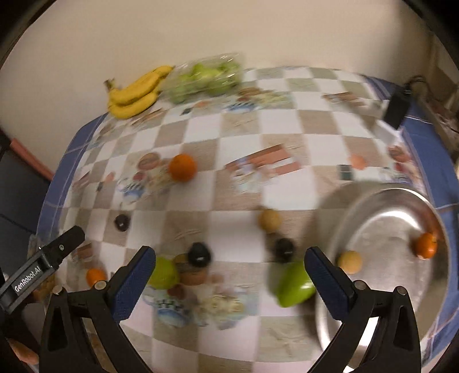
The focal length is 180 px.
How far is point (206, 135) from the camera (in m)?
0.282
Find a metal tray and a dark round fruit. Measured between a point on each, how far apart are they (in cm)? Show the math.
Metal tray: pixel (369, 220), depth: about 16.2 cm
Dark round fruit: pixel (200, 257), depth: about 18.1 cm
Offset across the image: about 20.4 cm
Depth offset = 18.1 - 16.2 = 1.9 cm
Distance = sqrt(offset across the image^2 + depth offset^2) = sqrt(20.4^2 + 1.9^2) = 20.5 cm
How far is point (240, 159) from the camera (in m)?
0.246
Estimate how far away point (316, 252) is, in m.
0.091
